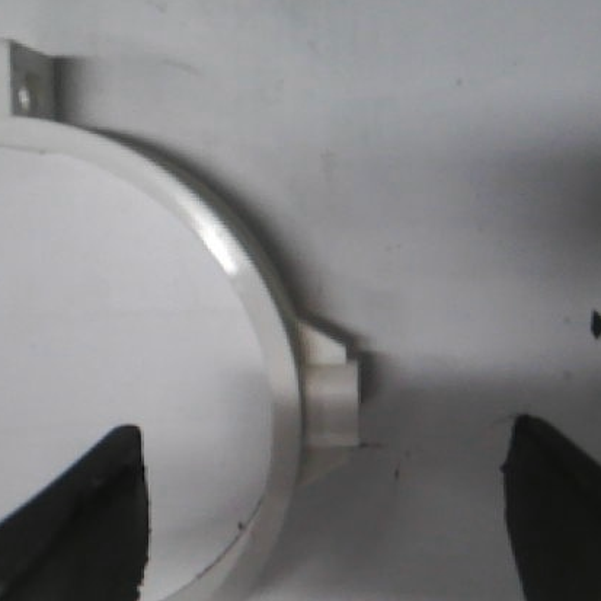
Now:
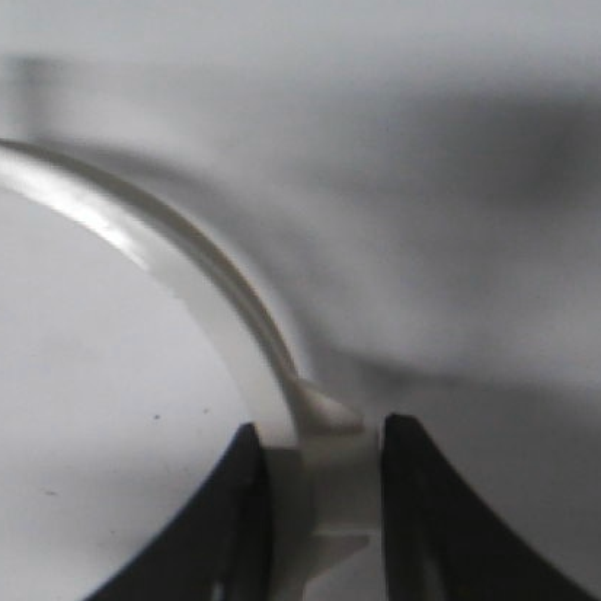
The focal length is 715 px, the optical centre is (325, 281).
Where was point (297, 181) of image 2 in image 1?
out of view
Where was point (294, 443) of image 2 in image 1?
moved
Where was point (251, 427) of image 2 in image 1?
on the gripper
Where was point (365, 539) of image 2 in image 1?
on the gripper
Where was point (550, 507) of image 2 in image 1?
out of view
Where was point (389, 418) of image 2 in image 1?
on the gripper
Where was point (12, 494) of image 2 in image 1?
out of view
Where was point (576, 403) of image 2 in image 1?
out of view
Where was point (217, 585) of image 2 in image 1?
on the gripper
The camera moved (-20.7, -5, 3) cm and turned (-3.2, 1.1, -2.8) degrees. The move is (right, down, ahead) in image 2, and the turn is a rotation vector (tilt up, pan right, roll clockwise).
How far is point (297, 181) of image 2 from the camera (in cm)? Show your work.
Match in image 1: out of view, so can't triangulate
Estimated depth ≈ 13.5 cm
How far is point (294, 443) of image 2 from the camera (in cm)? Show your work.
Match in image 1: it moved, so can't triangulate
Estimated depth ≈ 10.0 cm
